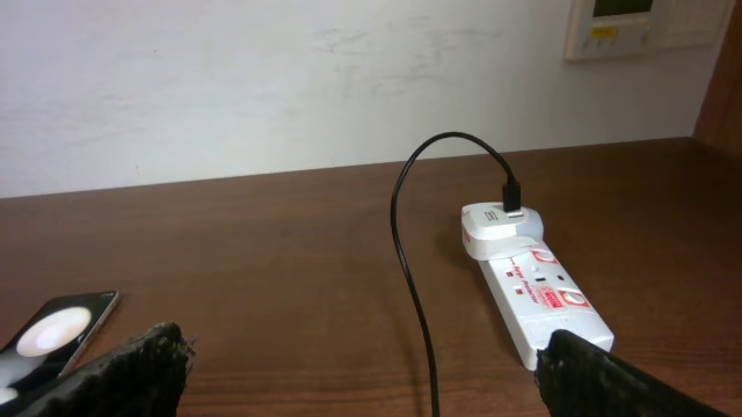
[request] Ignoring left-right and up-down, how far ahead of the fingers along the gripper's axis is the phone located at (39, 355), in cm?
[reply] approximately 16.4 cm
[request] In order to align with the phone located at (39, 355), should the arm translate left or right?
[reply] left
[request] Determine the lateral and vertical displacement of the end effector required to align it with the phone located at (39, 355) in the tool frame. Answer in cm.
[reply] 28.2 cm left, 17.7 cm down
